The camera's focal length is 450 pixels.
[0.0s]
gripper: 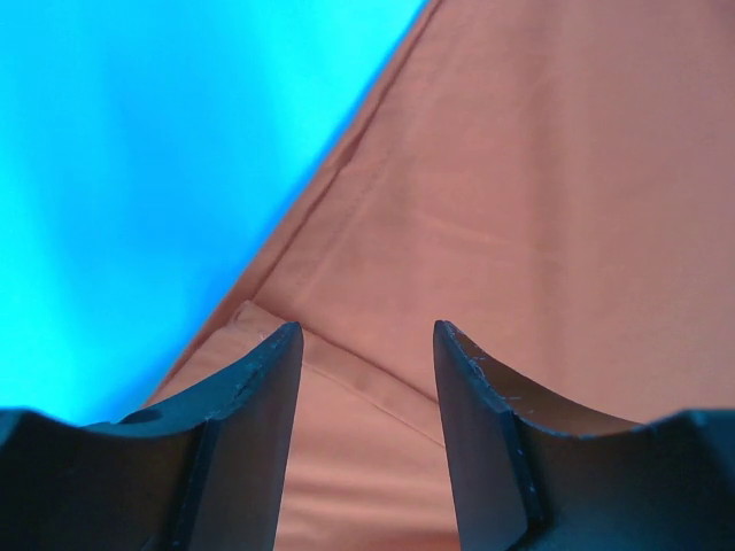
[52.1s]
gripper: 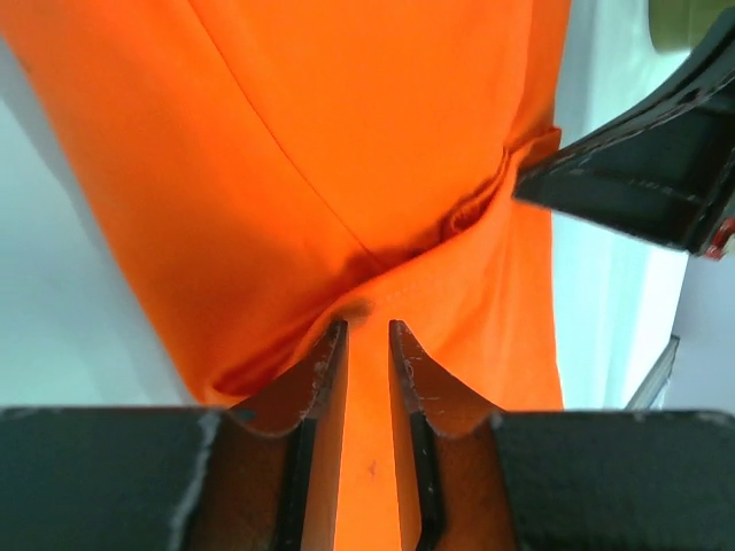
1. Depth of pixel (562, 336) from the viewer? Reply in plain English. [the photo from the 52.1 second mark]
It's 35.4 cm away.
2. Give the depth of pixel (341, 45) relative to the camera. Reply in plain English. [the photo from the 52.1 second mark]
The depth is 14.4 cm.
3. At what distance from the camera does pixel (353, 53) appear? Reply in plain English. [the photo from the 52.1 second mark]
Estimated at 14.7 cm.
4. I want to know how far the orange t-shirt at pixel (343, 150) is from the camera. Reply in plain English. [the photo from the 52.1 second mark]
15.5 cm.
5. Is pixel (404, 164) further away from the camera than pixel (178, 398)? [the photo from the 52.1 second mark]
yes
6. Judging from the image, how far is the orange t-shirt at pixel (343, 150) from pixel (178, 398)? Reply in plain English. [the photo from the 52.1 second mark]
9.7 cm
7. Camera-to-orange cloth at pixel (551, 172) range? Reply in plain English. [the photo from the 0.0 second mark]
Its depth is about 19.3 cm.
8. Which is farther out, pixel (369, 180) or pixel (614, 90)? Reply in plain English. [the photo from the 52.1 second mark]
The farther one is pixel (614, 90).
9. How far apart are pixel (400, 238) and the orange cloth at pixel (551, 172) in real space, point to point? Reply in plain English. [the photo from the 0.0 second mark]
About 7.2 cm.
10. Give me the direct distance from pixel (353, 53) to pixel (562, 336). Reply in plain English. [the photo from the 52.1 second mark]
Roughly 28.8 cm.
